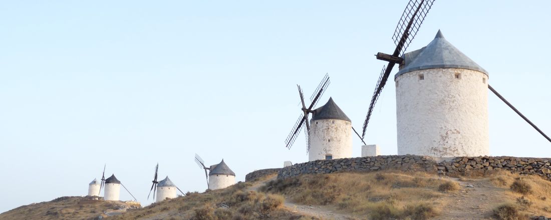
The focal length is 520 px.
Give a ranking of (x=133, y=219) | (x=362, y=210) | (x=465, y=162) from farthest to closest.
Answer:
1. (x=133, y=219)
2. (x=465, y=162)
3. (x=362, y=210)

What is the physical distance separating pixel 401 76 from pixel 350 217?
8315 millimetres

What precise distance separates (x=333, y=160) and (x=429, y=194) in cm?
586

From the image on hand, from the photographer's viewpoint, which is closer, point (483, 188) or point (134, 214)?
point (483, 188)

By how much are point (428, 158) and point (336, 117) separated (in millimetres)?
11824

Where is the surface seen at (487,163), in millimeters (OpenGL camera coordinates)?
(7312, -1860, -18016)

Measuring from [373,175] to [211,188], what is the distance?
24981mm

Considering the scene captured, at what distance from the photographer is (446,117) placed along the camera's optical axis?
781 inches

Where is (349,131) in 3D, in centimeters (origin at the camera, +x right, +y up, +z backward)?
(440, -129, -3086)

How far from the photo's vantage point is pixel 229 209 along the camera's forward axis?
17469 mm

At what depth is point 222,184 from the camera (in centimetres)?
4184

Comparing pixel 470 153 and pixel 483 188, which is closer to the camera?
pixel 483 188

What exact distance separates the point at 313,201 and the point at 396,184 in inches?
112

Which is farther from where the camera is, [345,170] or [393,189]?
[345,170]

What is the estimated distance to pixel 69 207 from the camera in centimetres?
5200

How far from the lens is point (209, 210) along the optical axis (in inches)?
672

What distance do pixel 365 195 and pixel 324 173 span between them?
13.0 feet

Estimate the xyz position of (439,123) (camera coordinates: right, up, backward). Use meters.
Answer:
(6.23, -0.51, -19.86)

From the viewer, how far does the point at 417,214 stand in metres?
13.9

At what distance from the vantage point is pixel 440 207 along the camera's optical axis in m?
14.4

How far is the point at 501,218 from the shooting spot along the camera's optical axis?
13047 mm

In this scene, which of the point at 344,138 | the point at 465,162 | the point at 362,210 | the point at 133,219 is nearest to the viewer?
the point at 362,210

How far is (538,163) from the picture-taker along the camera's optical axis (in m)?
17.5
